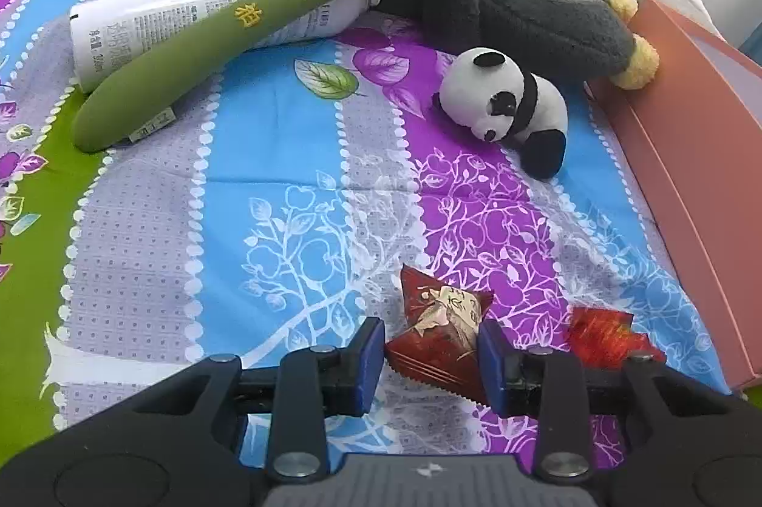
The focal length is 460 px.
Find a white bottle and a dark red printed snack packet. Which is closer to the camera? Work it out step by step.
White bottle: at (117, 27), depth ≈ 20.0 cm
Dark red printed snack packet: at (434, 353), depth ≈ 14.5 cm
Comparison: 14.5 < 20.0
Closer: dark red printed snack packet
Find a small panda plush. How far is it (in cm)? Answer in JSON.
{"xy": [485, 93], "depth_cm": 27.9}
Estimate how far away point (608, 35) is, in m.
0.329
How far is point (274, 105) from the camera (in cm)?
26.2
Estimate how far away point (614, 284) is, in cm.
26.5
